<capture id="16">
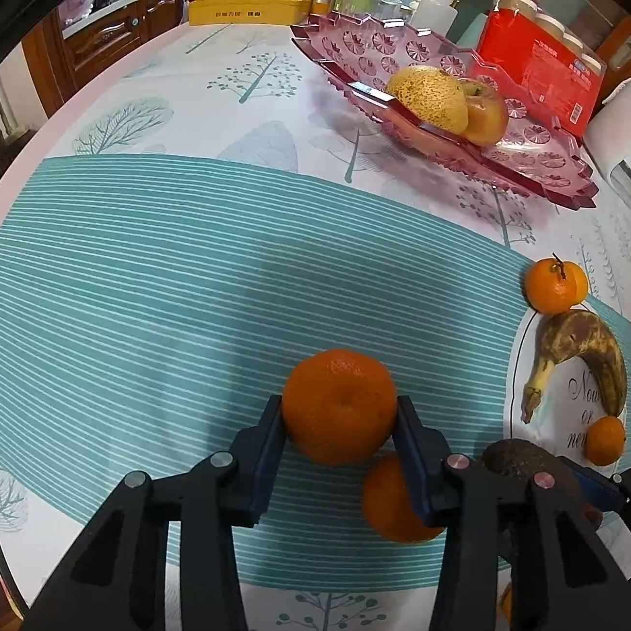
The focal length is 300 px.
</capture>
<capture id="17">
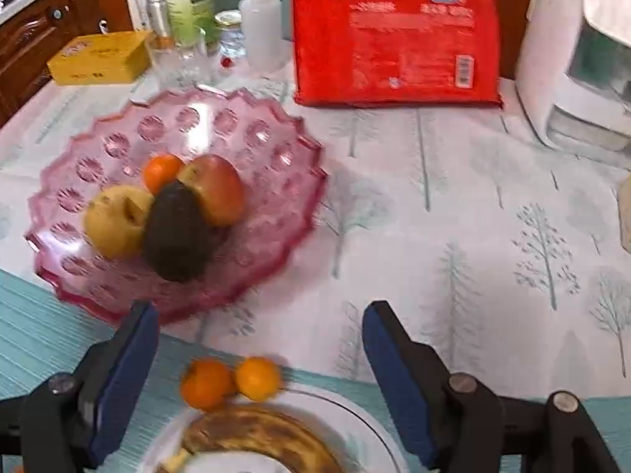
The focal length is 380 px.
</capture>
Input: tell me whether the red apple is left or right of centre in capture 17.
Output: left
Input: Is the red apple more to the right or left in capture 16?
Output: right
